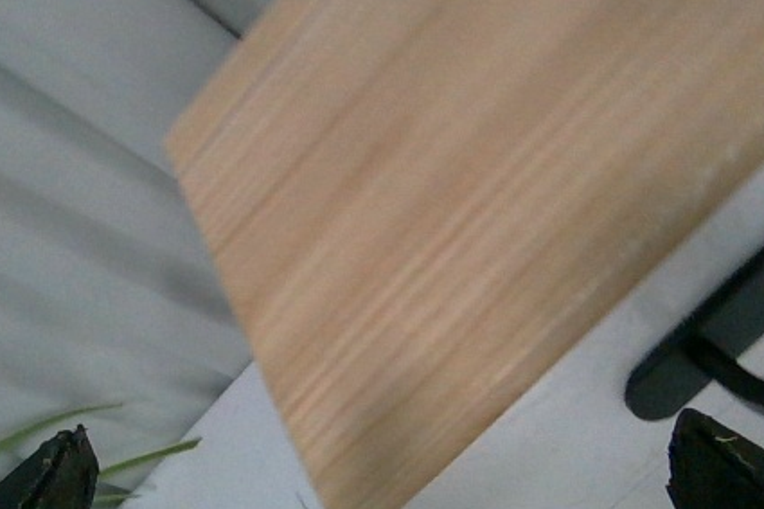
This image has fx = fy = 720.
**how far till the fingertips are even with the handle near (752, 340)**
6.9cm

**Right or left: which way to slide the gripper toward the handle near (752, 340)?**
Right

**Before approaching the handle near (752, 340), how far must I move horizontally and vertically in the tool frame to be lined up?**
Right: 10.7cm / down: 3.7cm

